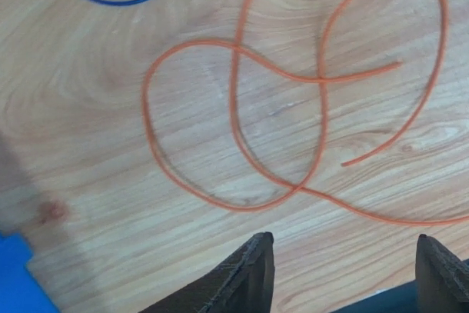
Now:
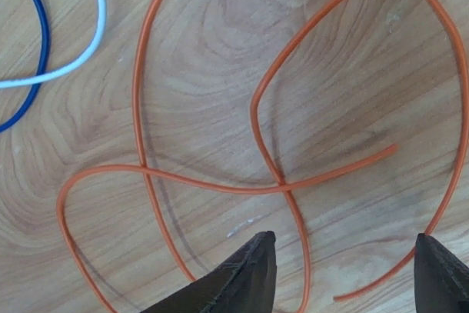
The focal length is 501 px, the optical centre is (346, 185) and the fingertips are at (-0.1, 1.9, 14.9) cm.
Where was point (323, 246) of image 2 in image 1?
[335, 131]
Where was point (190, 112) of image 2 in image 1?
[277, 19]
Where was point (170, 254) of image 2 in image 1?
[224, 122]
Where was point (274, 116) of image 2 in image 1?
[328, 33]
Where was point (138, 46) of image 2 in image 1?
out of view
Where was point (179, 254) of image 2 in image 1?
[229, 123]
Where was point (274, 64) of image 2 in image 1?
[341, 1]
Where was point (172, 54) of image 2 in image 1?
out of view
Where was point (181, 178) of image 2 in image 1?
[257, 61]
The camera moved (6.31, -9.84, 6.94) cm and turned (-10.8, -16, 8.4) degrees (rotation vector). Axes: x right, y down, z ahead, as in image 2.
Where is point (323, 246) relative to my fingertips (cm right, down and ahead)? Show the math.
In image 1: (335, 131)
Lens distortion: small
Corrected for the turn = (335, 131) rotated by (10.8, 16, -8.4) degrees = (464, 20)
Disparity in y = 20 - 246 = -226 px
Pixels from centre = 20 - 185 = -165 px
Depth = (focal length * move down - pixels from centre * move ahead) / disparity = (501 * (-9.84) - (-165) * 6.94) / (-226) = (-4929.84 - (-1145.1)) / (-226) = -3784.74 / (-226) = 16.7 cm
Right of the camera = (x - centre x) * depth / focal length = (323 - 346) * 16.7 / 501 = -0.8 cm
Down from the camera = (y - centre y) * depth / focal length = (246 - 185) * 16.7 / 501 = 2.0 cm
From the fingertips = (right, down, depth) - fingertips = (-0.8, 2.0, 16.7) - (-0.1, 1.9, 14.9) = (-0.7, 0.1, 1.8) cm
Would closing now pinch that exact spot? maybe
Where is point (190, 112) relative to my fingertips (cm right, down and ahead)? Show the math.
In image 1: (277, 19)
Lens distortion: small
Corrected for the turn = (277, 19) rotated by (10.8, 16, -8.4) degrees = (385, -90)
Disparity in y = -90 - 112 = -202 px
Pixels from centre = -90 - 185 = -275 px
Depth = (focal length * move down - pixels from centre * move ahead) / disparity = (501 * (-9.84) - (-275) * 6.94) / (-202) = (-4929.84 - (-1908.5)) / (-202) = -3021.34 / (-202) = 15.0 cm
Right of the camera = (x - centre x) * depth / focal length = (190 - 346) * 15.0 / 501 = -4.7 cm
Down from the camera = (y - centre y) * depth / focal length = (112 - 185) * 15.0 / 501 = -2.2 cm
From the fingertips = (right, down, depth) - fingertips = (-4.7, -2.2, 15.0) - (-0.1, 1.9, 14.9) = (-4.6, -4.1, 0.1) cm
Would closing now pinch that exact spot? no
